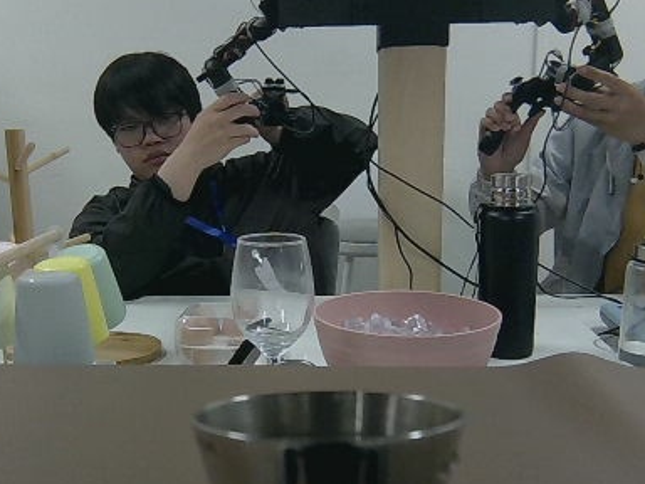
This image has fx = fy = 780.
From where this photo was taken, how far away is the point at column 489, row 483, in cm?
43.2
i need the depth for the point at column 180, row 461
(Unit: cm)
45.4
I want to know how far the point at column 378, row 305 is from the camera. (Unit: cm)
91.0
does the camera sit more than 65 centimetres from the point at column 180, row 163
yes
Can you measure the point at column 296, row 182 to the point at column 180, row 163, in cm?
27.7
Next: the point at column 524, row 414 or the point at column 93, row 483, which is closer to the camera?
point at column 93, row 483
